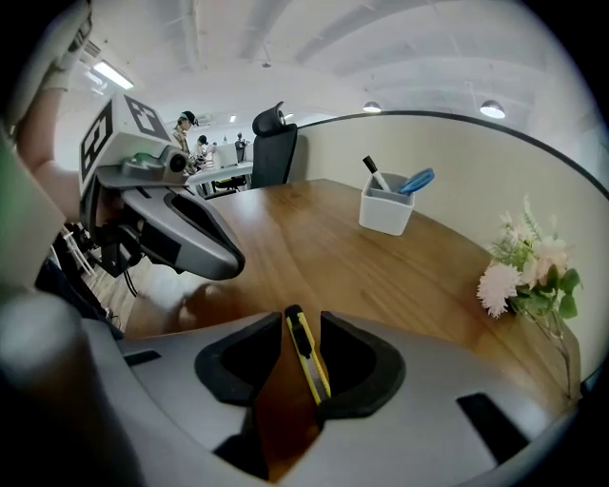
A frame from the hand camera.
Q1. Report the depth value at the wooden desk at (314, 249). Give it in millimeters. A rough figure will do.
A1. 213 millimeters

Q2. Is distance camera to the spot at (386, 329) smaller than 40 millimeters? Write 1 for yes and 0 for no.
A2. 0

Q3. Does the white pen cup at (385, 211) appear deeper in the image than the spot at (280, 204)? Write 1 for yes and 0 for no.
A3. 0

